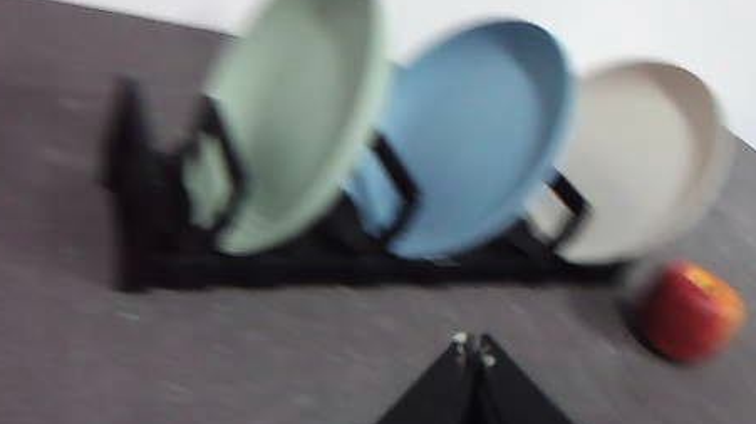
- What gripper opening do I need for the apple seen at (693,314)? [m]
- About 0.067 m across.
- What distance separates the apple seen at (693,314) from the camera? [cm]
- That's 56.6 cm.
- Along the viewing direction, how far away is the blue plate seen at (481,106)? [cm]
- 54.3 cm from the camera.
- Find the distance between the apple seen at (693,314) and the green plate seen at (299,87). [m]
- The distance is about 0.325 m.
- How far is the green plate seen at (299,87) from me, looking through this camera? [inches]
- Looks like 19.4 in.
